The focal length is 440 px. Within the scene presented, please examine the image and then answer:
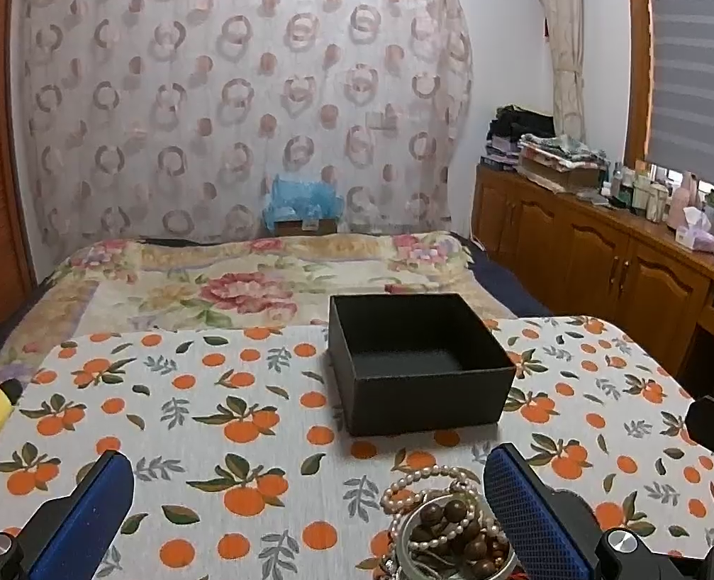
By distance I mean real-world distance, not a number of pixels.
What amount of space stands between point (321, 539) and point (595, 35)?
8.154 feet

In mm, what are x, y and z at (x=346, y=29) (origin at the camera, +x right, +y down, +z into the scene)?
(-19, -1308, 1908)

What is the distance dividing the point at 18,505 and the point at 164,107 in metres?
2.046

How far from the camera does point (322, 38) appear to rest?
190.5cm

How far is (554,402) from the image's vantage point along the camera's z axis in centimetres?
36.8

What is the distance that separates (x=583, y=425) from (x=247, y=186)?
2025 millimetres

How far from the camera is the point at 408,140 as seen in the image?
7.185 ft

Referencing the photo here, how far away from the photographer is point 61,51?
153.5cm

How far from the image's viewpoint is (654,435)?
326 millimetres

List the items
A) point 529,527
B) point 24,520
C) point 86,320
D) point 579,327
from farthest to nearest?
point 86,320
point 579,327
point 24,520
point 529,527

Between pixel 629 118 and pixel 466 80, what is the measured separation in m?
0.887

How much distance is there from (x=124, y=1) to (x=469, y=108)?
1.870m

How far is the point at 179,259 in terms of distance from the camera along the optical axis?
136.8cm

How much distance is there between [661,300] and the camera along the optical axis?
1231mm

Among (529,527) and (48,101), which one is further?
(48,101)

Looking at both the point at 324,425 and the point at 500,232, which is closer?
the point at 324,425

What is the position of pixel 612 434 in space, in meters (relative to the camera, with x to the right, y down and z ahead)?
(0.235, 0.122, 0.330)

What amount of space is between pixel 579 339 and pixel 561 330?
27 millimetres

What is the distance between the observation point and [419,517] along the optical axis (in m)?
0.230

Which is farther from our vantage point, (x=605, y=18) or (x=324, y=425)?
(x=605, y=18)

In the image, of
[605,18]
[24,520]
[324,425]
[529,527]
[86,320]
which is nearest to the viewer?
[529,527]

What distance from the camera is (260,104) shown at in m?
1.968

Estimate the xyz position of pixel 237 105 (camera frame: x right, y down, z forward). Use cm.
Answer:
(-55.9, -91.1, 193.6)
